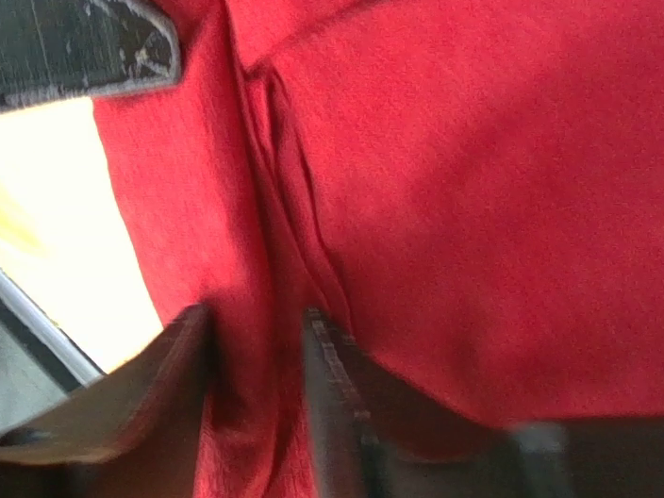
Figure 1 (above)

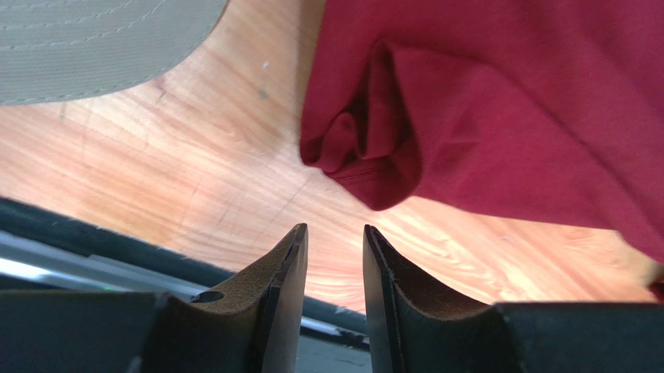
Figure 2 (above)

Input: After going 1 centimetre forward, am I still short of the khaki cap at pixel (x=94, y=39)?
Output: Yes.
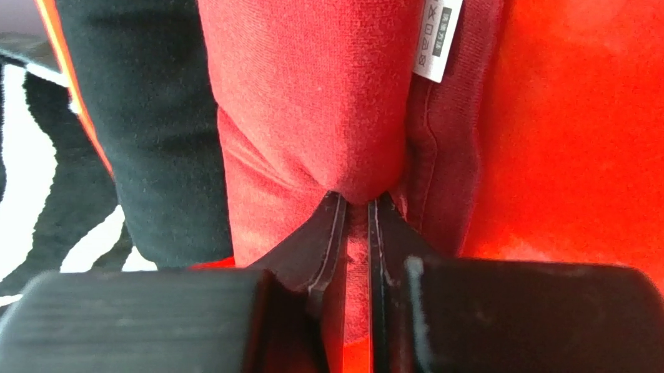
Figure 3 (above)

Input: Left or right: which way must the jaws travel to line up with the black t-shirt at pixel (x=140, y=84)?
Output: Left.
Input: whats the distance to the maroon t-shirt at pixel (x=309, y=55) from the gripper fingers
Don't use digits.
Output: Six centimetres.
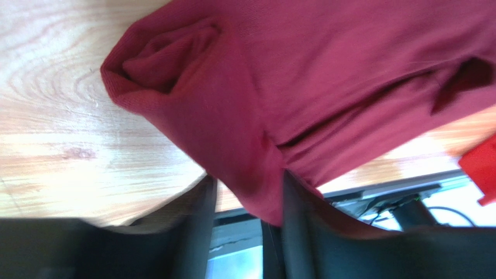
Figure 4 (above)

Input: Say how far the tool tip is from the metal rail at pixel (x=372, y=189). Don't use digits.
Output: Thirty-two centimetres.
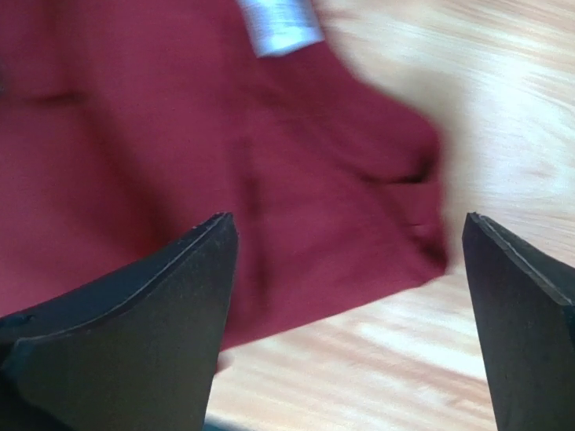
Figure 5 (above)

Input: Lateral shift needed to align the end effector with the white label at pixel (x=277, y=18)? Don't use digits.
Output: Left by three centimetres.
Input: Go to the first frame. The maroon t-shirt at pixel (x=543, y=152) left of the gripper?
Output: No.
